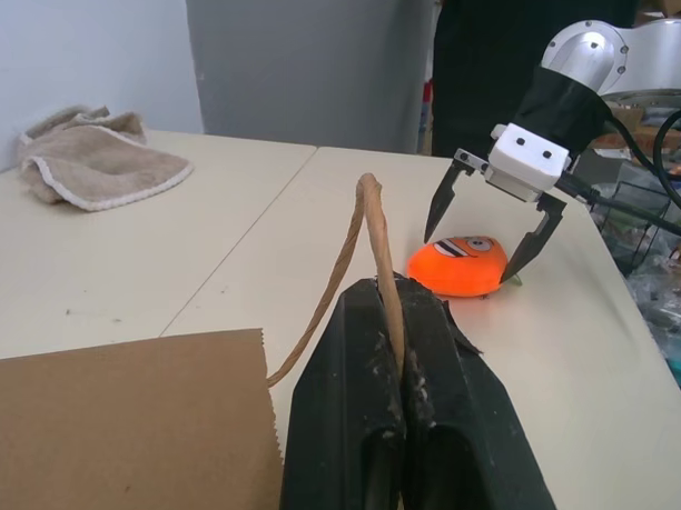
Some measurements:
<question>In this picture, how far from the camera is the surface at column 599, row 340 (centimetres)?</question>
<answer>33.9 centimetres</answer>
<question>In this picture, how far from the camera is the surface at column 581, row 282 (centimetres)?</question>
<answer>39.7 centimetres</answer>
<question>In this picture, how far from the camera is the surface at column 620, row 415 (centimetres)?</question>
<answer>28.4 centimetres</answer>
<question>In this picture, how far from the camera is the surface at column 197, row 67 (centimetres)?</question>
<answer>93.3 centimetres</answer>
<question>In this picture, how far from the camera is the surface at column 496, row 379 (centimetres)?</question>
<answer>6.4 centimetres</answer>
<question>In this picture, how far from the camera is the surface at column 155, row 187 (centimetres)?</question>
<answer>55.1 centimetres</answer>
